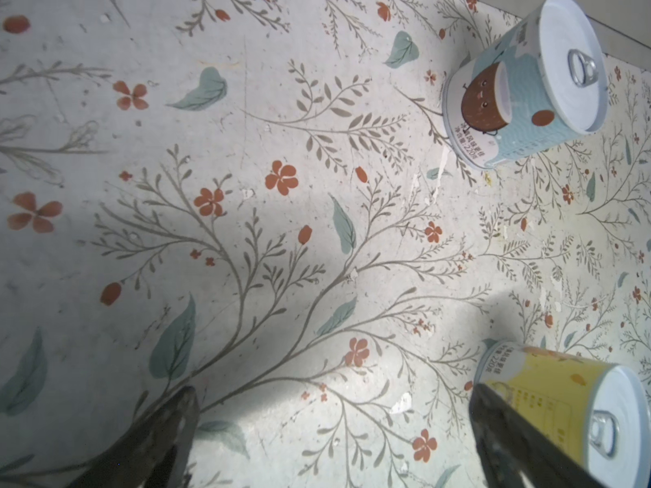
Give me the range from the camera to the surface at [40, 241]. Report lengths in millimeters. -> 101 mm
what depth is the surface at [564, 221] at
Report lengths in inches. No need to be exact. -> 10 in
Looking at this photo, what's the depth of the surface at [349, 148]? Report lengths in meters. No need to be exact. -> 0.16 m
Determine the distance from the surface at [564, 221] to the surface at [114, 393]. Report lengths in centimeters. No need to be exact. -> 34 cm
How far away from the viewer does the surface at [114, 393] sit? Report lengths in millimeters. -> 106 mm
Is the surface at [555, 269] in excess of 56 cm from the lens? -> No
